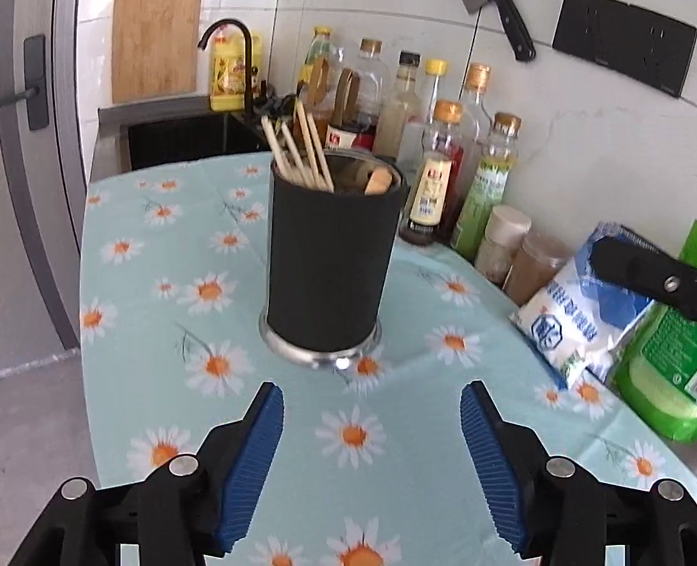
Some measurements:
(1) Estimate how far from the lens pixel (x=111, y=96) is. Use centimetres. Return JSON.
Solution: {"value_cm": 89.9}
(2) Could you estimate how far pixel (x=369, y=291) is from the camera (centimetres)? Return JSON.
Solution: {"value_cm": 32.9}
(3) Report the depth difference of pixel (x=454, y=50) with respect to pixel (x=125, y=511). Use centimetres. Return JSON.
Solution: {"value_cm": 45.1}
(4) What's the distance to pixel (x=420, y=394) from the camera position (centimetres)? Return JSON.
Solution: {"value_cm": 33.7}
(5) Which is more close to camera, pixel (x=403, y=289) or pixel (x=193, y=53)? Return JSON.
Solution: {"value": "pixel (x=403, y=289)"}
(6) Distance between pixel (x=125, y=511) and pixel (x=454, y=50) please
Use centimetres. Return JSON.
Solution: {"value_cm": 64.4}
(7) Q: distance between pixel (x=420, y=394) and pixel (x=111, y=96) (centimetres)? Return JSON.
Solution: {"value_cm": 113.8}
